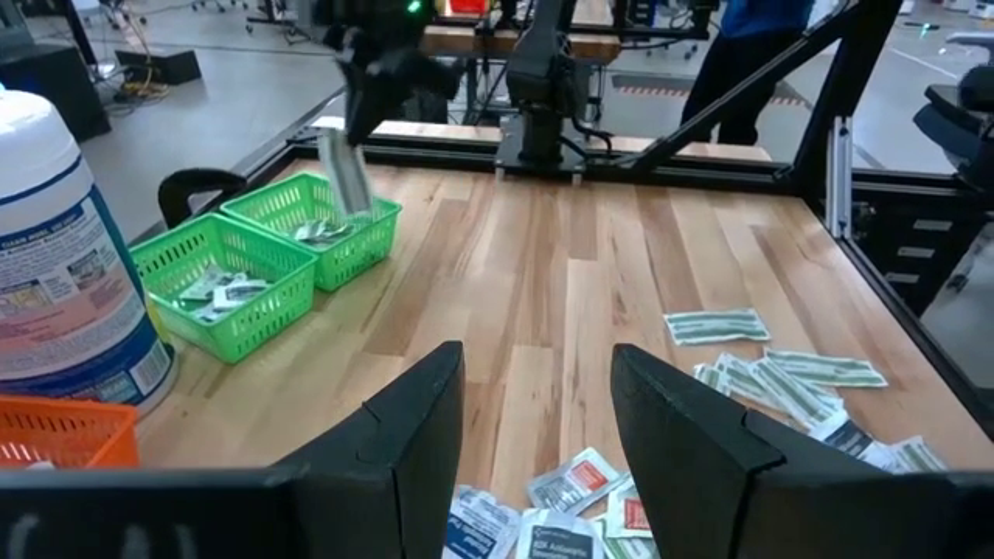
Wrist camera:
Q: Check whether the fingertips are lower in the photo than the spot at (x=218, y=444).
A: No.
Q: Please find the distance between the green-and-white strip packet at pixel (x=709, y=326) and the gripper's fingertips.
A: 402 mm in a straight line.
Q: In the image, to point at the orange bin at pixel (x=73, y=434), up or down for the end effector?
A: Head down to aim at the orange bin at pixel (x=73, y=434).
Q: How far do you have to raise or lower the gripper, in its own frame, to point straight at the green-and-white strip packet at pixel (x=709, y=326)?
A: The up/down move of the end effector in its own frame that lines it up with the green-and-white strip packet at pixel (x=709, y=326) is 140 mm down.
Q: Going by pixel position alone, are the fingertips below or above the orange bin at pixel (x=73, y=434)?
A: In the image, the fingertips are above the orange bin at pixel (x=73, y=434).
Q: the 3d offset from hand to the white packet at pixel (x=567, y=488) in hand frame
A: Travel 34 mm to the right, 184 mm down and 170 mm forward.
